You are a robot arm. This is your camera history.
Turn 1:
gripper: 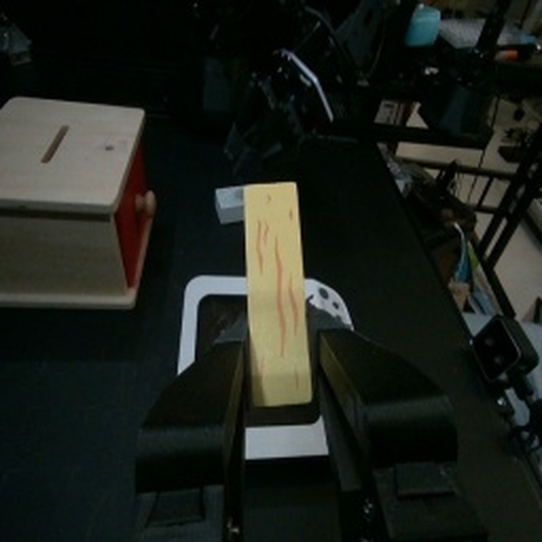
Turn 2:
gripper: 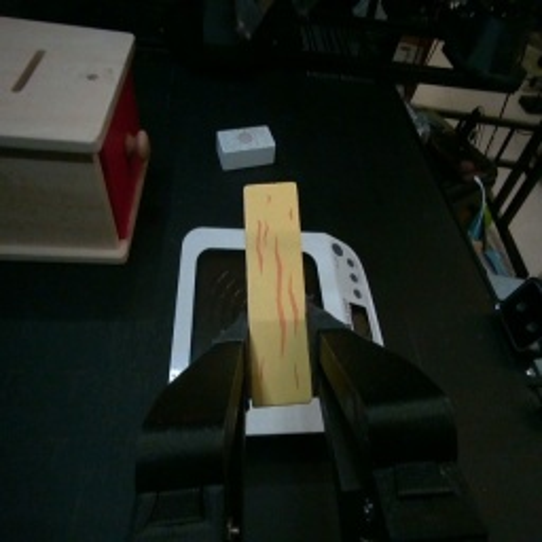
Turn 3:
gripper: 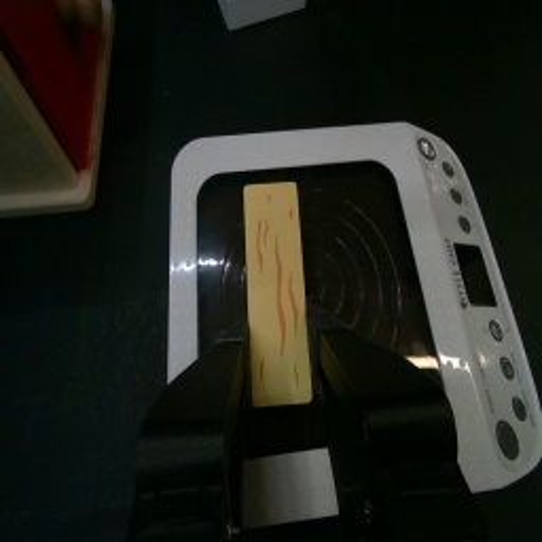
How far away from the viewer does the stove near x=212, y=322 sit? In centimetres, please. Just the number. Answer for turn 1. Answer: 32.9
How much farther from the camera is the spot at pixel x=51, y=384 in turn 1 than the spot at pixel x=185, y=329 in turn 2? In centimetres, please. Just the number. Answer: 4.0
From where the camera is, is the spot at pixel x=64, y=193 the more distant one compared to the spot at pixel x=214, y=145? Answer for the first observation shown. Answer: no
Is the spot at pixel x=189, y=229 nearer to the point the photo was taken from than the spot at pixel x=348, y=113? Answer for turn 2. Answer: yes
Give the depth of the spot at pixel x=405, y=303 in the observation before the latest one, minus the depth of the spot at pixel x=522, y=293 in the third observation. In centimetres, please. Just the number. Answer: 14.2
